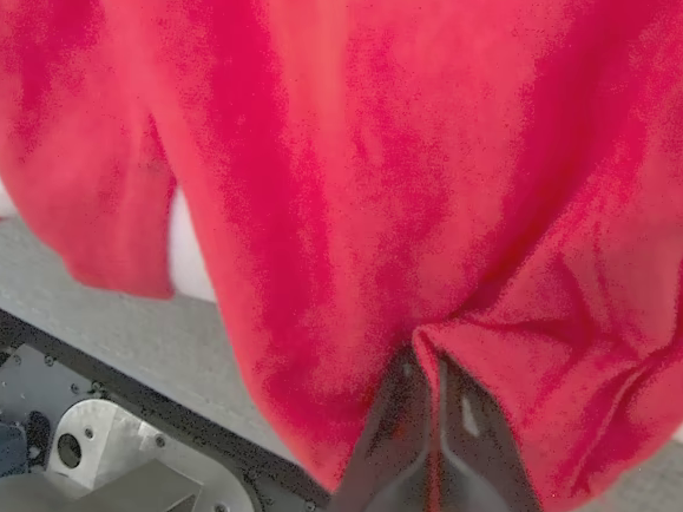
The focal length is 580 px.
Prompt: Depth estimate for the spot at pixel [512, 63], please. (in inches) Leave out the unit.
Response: 3.2

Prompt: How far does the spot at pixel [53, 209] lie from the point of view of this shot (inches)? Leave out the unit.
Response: 5.1

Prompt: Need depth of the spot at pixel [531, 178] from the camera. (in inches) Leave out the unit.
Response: 3.5

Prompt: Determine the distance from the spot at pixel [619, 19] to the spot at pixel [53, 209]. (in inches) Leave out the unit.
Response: 4.4

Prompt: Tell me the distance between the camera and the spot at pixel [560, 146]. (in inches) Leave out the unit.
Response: 3.4

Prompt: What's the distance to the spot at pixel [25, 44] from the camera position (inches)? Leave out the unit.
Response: 4.8

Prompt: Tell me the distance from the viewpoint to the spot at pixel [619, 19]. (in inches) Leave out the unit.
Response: 3.0

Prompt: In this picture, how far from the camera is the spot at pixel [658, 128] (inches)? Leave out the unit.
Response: 3.1

